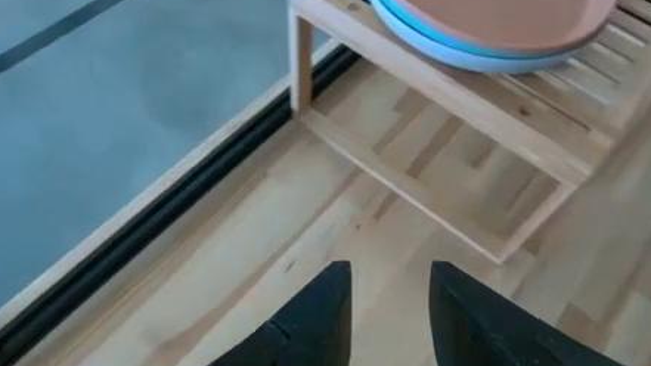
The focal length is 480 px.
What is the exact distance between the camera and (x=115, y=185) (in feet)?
4.75

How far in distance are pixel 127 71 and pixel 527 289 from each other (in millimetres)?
1592

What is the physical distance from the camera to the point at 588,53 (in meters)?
0.33

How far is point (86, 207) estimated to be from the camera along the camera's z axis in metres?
1.41

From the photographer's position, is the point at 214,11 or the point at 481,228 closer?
the point at 481,228

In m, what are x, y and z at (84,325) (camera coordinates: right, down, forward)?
(-0.194, 0.115, 0.392)

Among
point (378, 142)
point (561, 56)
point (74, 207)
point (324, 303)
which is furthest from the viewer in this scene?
point (74, 207)

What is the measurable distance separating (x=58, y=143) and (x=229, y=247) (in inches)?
51.93

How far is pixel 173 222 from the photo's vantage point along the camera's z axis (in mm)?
441

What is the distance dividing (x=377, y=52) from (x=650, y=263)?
13.18 inches

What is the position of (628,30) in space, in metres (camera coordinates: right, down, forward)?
(0.228, -0.115, 0.349)

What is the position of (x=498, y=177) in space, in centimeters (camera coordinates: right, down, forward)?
(17.7, -0.5, 48.0)

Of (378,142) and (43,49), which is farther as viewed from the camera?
(43,49)

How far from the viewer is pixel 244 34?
1.80 m

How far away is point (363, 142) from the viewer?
0.49 m

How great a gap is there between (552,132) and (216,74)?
1521mm

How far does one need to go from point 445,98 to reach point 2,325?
0.38 m

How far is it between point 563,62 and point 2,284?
1435 millimetres

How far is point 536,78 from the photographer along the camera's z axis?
32.0 cm

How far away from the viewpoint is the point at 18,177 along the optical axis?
4.744 ft

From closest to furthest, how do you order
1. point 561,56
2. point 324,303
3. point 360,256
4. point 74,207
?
1. point 324,303
2. point 561,56
3. point 360,256
4. point 74,207

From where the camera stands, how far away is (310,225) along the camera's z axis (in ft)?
1.46

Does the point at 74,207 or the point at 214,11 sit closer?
the point at 74,207
